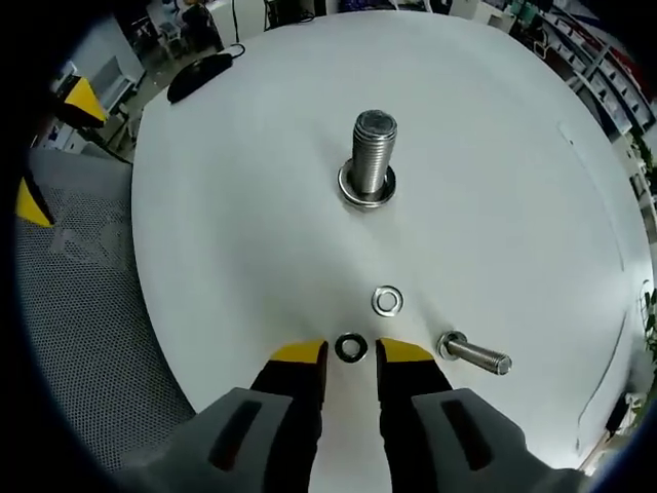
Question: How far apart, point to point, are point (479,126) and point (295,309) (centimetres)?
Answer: 23.4 cm

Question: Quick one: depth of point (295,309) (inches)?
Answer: 5.0 in

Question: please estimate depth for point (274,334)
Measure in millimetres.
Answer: 125 mm

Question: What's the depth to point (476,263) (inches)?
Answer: 5.2 in

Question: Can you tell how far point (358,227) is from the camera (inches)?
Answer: 5.5 in

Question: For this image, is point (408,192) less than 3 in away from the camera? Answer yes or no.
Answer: No

